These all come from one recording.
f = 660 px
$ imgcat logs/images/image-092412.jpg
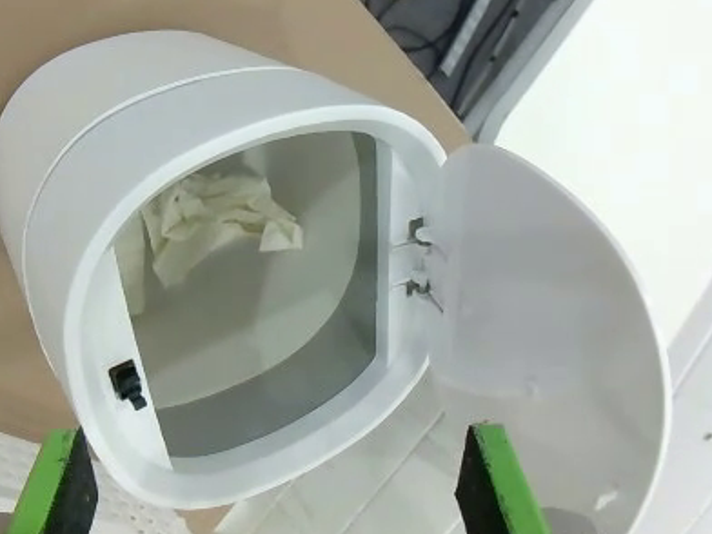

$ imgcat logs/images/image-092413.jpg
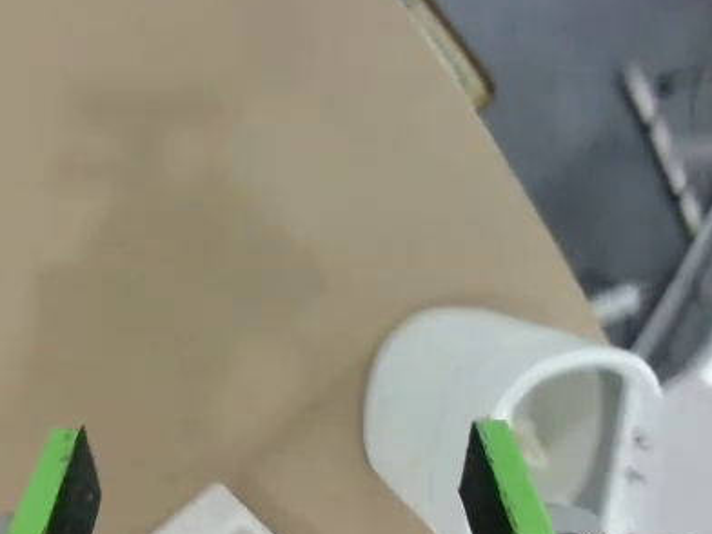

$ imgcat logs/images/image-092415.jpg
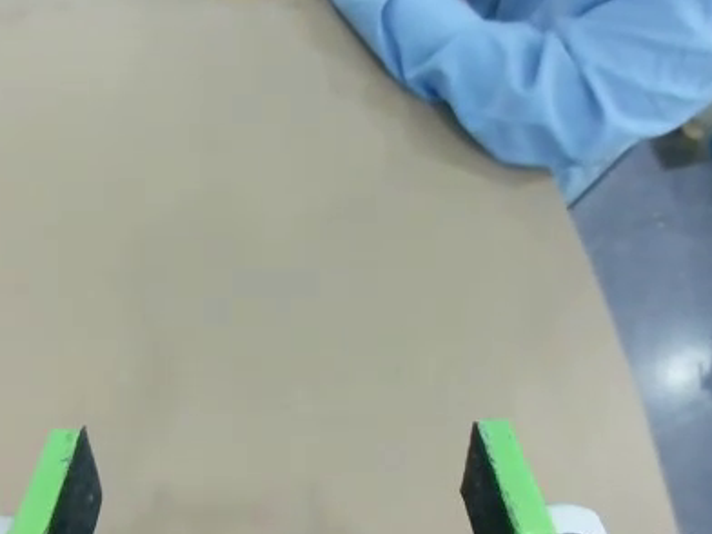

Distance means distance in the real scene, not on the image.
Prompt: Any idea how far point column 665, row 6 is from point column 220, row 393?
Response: 0.470 meters

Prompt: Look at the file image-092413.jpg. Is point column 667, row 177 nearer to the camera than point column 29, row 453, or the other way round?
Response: Point column 29, row 453

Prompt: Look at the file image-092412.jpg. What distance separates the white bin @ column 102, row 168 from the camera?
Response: 0.156 meters

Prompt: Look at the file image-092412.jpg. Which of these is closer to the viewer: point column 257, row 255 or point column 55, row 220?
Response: Point column 55, row 220

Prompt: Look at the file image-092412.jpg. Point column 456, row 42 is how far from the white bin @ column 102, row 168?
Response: 1.540 meters

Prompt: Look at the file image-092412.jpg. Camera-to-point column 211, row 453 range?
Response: 0.221 meters

